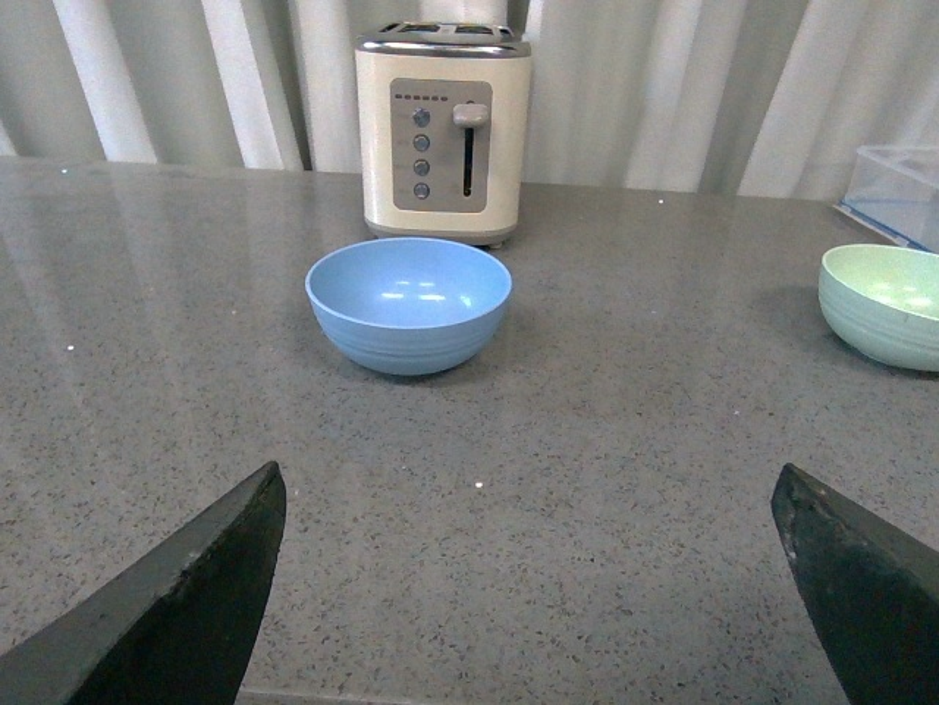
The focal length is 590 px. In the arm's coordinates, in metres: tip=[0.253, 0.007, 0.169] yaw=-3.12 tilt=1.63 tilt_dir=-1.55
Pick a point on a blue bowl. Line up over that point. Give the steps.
Blue bowl: at (405, 304)
Spot straight below the gripper: below the image
Offset right in the image ≈ -0.052 m
Offset up in the image ≈ 0.329 m
Image right, in the arm's axes = (cos(yaw), sin(yaw)) = (cos(-3.12), sin(-3.12)) = (-1.000, -0.022)
Image up, in the arm's axes = (-sin(yaw), cos(yaw)) = (0.022, -1.000)
Move = offset right × image right + offset up × image up = -0.052 × (-1.000, -0.022) + 0.329 × (0.022, -1.000) = (0.059, -0.328) m
New position = tip + move = (0.253, 0.007) + (0.059, -0.328) = (0.312, -0.321) m
Distance to move = √(0.059² + (-0.328)²) = 0.333 m
Already lined up (within 0.02 m)? 0.333 ≥ 0.02, so no
